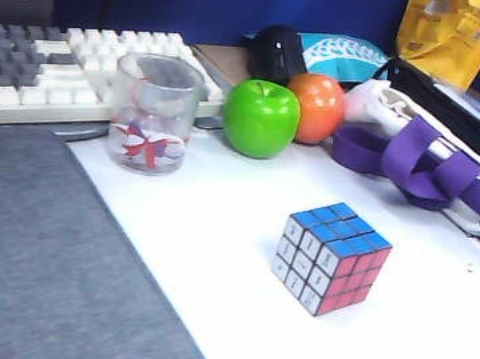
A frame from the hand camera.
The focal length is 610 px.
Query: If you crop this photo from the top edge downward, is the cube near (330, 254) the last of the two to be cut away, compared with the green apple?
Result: Yes.
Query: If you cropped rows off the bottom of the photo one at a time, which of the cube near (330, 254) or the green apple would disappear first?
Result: The cube.
